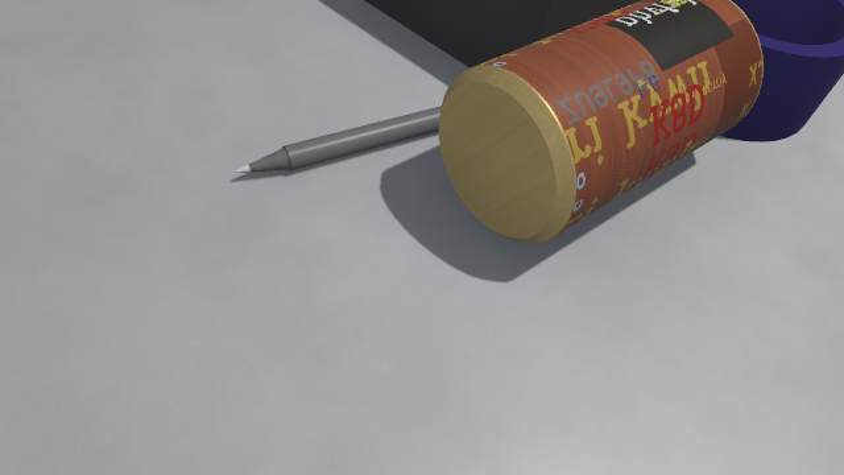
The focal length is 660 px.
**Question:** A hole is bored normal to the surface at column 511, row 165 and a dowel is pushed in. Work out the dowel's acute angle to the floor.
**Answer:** 0 degrees

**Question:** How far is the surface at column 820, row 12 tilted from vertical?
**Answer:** 0 degrees

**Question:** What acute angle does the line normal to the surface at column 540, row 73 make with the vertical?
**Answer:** 2 degrees

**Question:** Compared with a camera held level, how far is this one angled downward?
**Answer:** 50 degrees

